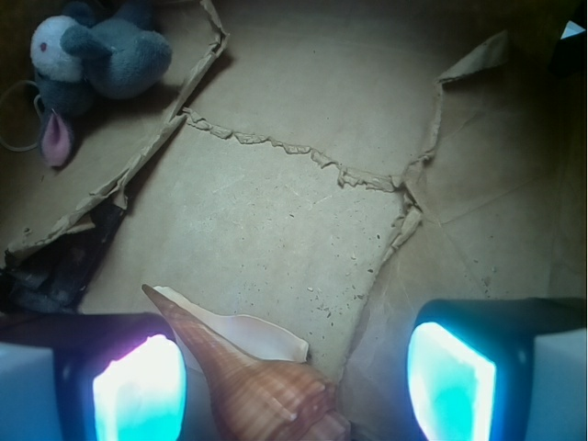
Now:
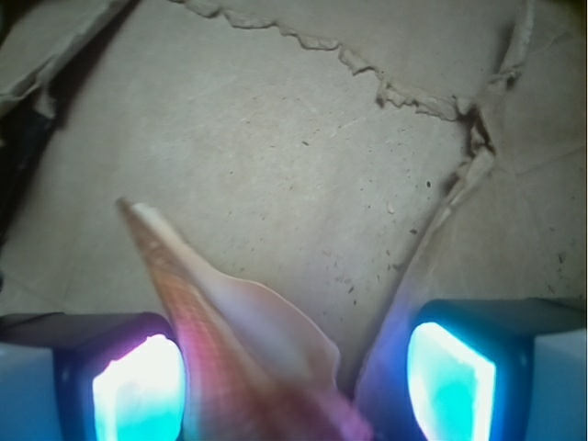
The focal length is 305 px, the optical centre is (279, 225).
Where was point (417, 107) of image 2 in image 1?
[366, 185]
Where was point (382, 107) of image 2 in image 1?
[342, 187]
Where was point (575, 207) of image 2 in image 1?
[494, 242]
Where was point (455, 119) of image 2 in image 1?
[393, 191]
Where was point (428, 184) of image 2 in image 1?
[378, 236]
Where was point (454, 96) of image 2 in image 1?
[389, 176]
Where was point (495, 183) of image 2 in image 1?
[425, 231]
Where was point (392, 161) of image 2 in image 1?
[351, 223]
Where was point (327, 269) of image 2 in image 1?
[311, 301]
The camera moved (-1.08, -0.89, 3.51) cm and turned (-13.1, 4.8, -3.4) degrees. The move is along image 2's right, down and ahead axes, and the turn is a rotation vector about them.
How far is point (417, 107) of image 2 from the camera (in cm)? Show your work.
Same point in image 1: (366, 185)
Lens distortion: small
Corrected for the turn = (366, 185) rotated by (13.1, -4.8, 3.4) degrees = (347, 117)
Disparity in x = 347 − 417 = -70 px
Pixels from centre = 347 − 279 = 68 px
Depth = (focal length × move right − pixels from centre × move ahead) ÷ disparity = (305 × (-1.08) − 68 × 3.51) ÷ (-70) = (-329.4 − 238.68) ÷ (-70) = -568.08 ÷ (-70) = 8.1 cm
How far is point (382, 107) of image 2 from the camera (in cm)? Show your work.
Same point in image 1: (342, 187)
Lens distortion: small
Corrected for the turn = (342, 187) rotated by (13.1, -4.8, 3.4) degrees = (323, 117)
Disparity in x = 323 − 382 = -59 px
Pixels from centre = 323 − 279 = 44 px
Depth = (focal length × move right − pixels from centre × move ahead) ÷ disparity = (305 × (-1.08) − 44 × 3.51) ÷ (-59) = (-329.4 − 154.44) ÷ (-59) = -483.84 ÷ (-59) = 8.2 cm
